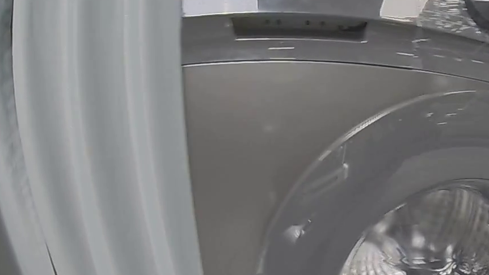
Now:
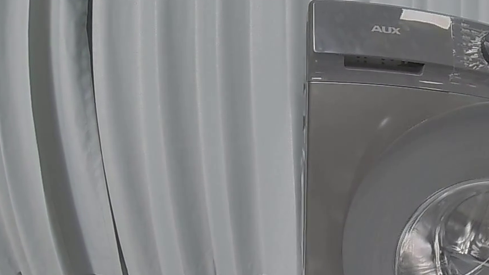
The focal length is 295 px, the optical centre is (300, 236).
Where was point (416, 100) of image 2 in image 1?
[361, 82]
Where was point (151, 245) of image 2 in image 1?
[88, 268]
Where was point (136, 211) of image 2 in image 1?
[68, 232]
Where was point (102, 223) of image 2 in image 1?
[35, 245]
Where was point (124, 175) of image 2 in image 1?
[51, 192]
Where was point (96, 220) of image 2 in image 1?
[29, 242]
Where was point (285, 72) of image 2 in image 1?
hidden
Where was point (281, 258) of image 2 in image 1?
out of view
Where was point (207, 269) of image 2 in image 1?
out of view
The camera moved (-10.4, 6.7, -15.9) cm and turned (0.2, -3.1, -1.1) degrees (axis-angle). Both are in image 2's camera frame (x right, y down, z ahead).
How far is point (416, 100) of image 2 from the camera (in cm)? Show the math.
In image 1: (361, 82)
Lens distortion: too large to triangulate
Depth ≈ 40.8 cm
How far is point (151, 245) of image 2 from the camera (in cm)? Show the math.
In image 1: (88, 268)
Lens distortion: too large to triangulate
Depth ≈ 108.9 cm
